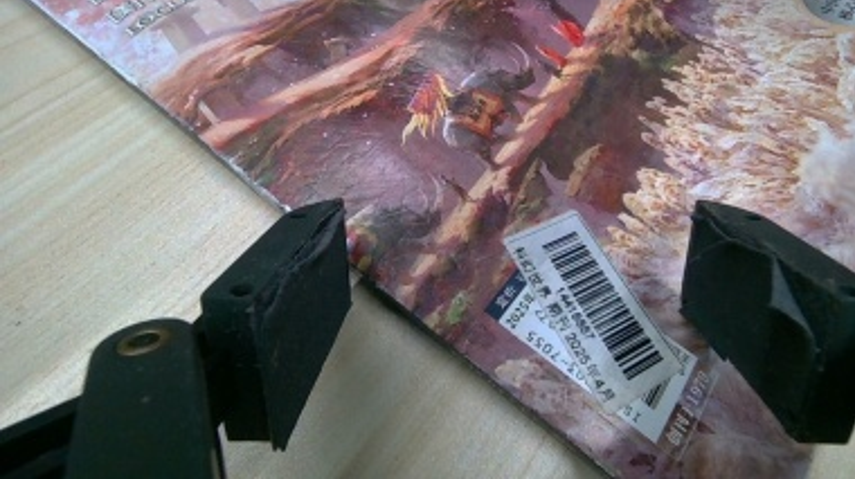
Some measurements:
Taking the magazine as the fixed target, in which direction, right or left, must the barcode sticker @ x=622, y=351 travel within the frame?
Left.
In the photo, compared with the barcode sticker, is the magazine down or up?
Up.
